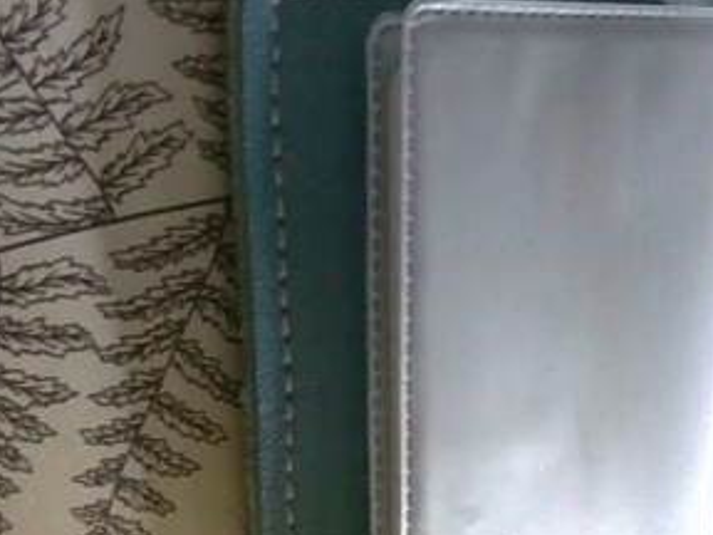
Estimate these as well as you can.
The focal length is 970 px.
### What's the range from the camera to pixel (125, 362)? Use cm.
9.1 cm

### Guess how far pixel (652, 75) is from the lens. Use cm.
11.5 cm

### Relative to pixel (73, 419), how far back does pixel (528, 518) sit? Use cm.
2.5 cm

